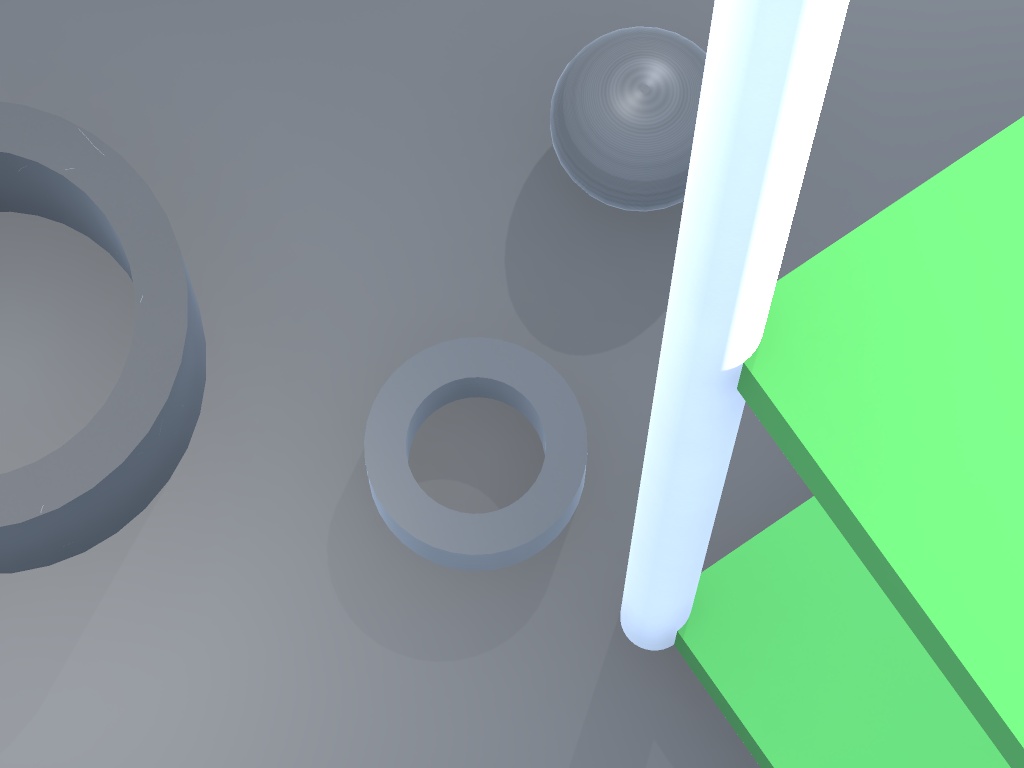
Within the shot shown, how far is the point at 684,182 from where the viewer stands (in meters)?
0.811

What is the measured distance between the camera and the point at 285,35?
0.851m

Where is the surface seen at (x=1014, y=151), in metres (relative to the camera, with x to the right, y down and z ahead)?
(0.081, -0.038, 0.573)

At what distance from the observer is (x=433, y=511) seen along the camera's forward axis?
0.803 m

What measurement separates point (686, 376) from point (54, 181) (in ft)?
0.881

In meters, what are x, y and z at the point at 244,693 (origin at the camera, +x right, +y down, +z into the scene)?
(-0.061, 0.071, 0.812)

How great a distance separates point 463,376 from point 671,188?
0.064 meters

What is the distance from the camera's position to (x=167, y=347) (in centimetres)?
78.2

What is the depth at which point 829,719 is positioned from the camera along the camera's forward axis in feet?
2.600

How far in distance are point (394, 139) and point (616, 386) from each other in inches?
3.16

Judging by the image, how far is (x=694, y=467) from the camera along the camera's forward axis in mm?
631

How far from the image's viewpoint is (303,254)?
83.8 centimetres

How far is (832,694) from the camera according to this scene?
2.605 ft

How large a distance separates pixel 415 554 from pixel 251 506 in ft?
0.131

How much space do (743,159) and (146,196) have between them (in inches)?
13.80

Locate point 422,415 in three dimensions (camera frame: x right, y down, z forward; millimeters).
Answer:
(-21, 7, 821)

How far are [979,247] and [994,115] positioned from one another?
283 mm

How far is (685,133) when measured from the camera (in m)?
0.805
